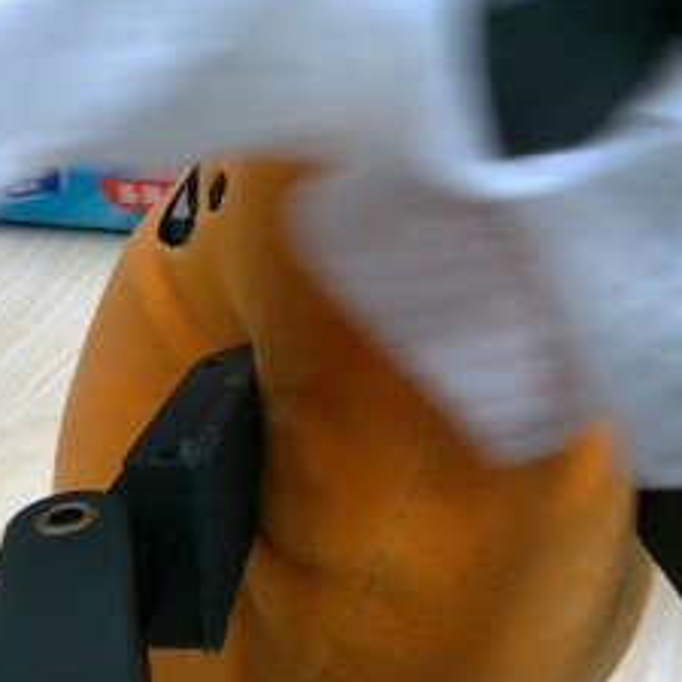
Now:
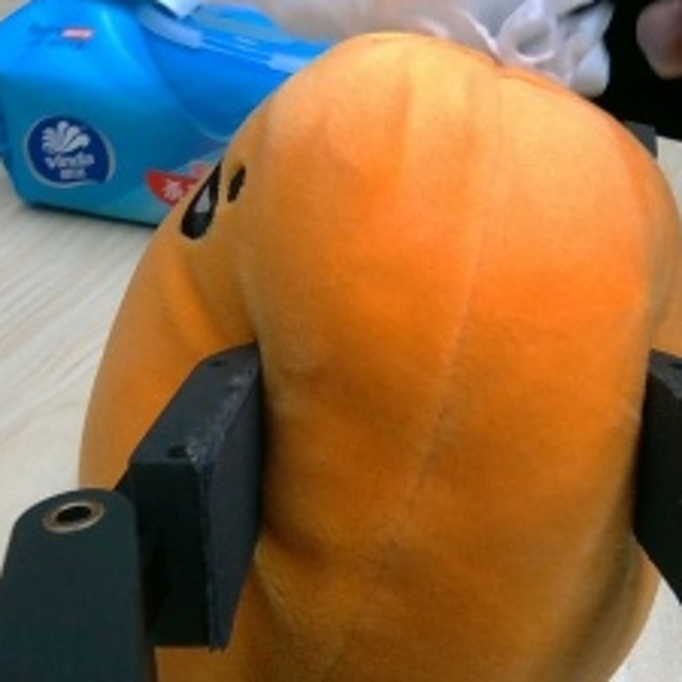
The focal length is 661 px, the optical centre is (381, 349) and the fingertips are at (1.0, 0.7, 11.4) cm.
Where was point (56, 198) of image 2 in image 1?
[14, 213]
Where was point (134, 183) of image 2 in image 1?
[89, 190]
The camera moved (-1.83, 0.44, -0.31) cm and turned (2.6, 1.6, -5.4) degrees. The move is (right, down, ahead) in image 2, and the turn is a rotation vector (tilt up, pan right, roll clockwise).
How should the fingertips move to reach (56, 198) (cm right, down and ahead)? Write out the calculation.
In image 1: (14, 213)
Lens distortion: small
Without the rotation = (14, 213) rotated by (-2.6, -1.6, 5.4) degrees = (6, 207)
Parallax in x = 6 - 56 = -50 px
Pixels from centre = 6 - 381 = -375 px
Depth = (focal length * move right - pixels from centre * move ahead) / parallax = (661 * (-1.83) - (-375) * (-0.31)) / (-50) = (-1209.63 - 116.25) / (-50) = -1325.88 / (-50) = 26.5 cm
Right of the camera = (x - centre x) * depth / focal length = (56 - 381) * 26.5 / 661 = -13.0 cm
Down from the camera = (y - centre y) * depth / focal length = (198 - 349) * 26.5 / 661 = -6.1 cm
From the fingertips = (right, down, depth) - fingertips = (-13.0, -6.1, 26.5) - (1.0, 0.7, 11.4) = (-14.0, -6.8, 15.1) cm
Between the fingers? no
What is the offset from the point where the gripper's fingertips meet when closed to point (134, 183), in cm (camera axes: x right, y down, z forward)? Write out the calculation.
In image 1: (89, 190)
Lens distortion: small
Without the rotation = (89, 190) rotated by (-2.6, -1.6, 5.4) degrees = (85, 192)
Parallax in x = 85 - 134 = -49 px
Pixels from centre = 85 - 381 = -296 px
Depth = (focal length * move right - pixels from centre * move ahead) / parallax = (661 * (-1.83) - (-296) * (-0.31)) / (-49) = (-1209.63 - 91.76) / (-49) = -1301.39 / (-49) = 26.6 cm
Right of the camera = (x - centre x) * depth / focal length = (134 - 381) * 26.6 / 661 = -9.9 cm
Down from the camera = (y - centre y) * depth / focal length = (183 - 349) * 26.6 / 661 = -6.7 cm
From the fingertips = (right, down, depth) - fingertips = (-9.9, -6.7, 26.6) - (1.0, 0.7, 11.4) = (-10.9, -7.4, 15.2) cm
Between the fingers? no
